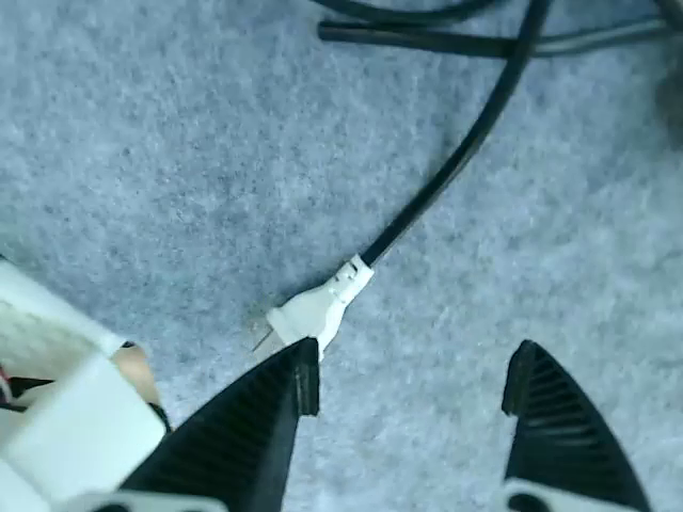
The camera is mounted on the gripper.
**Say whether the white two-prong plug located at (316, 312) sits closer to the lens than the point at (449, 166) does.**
No.

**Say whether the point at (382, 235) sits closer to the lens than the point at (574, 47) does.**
No.

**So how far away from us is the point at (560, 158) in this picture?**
0.15 m.

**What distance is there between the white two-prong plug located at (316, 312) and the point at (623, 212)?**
0.11 m.

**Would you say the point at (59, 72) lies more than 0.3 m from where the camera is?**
No.

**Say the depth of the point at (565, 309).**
0.17 m.

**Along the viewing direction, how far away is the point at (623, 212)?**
0.15 m.

